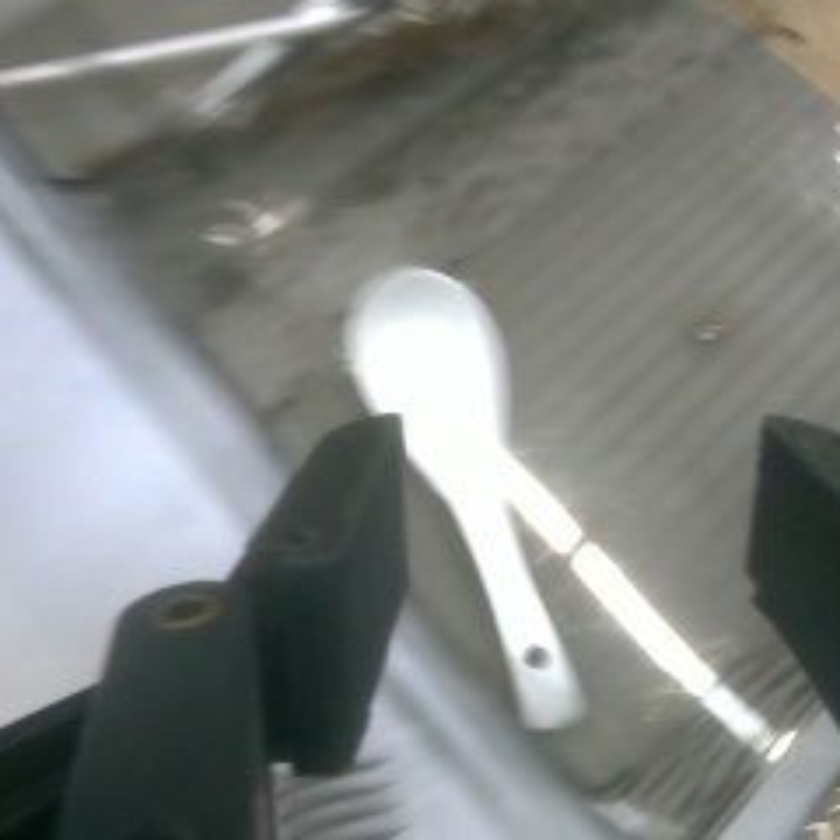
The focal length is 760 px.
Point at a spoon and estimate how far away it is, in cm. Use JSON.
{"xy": [425, 355], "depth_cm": 23.0}
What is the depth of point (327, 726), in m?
0.070
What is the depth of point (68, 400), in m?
0.236
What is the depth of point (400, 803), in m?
0.202
